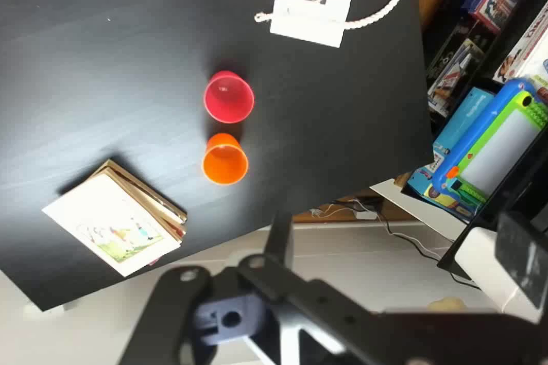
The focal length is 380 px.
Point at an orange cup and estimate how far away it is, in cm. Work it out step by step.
Position in the image: (224, 158)
Opposite edges: (219, 184), (232, 136)
Span in the image = √((232 − 219)² + (184 − 136)²) = 50 px
True span ≈ 9.1 cm
Distance from the camera = focal length × true span / span in the image = 380 × 9.1 / 50 = 69.2 cm
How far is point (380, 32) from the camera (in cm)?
69.8
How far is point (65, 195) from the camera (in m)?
0.64
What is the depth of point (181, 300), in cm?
9.7
